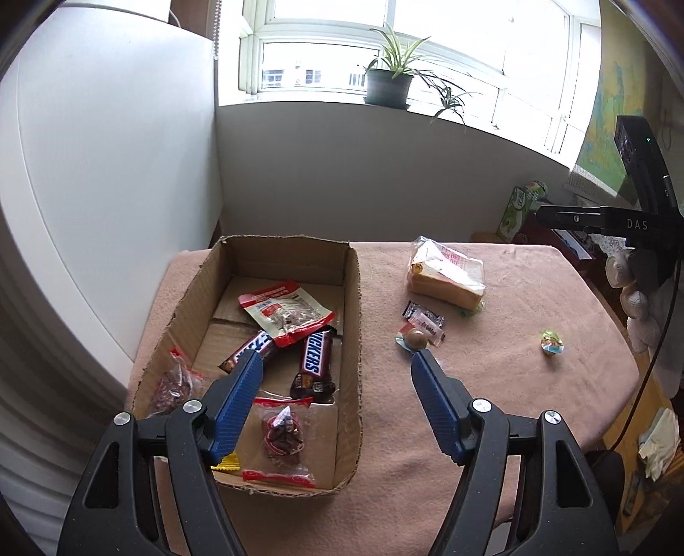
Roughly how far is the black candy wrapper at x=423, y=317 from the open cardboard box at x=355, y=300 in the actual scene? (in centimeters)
10.1 cm
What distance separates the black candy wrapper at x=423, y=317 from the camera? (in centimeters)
30.2 cm
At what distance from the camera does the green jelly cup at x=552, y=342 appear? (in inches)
10.7 in
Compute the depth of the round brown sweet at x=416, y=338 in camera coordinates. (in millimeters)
273 mm
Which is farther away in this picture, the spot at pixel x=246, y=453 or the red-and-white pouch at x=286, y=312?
The red-and-white pouch at x=286, y=312
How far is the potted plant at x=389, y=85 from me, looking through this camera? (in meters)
0.587 m
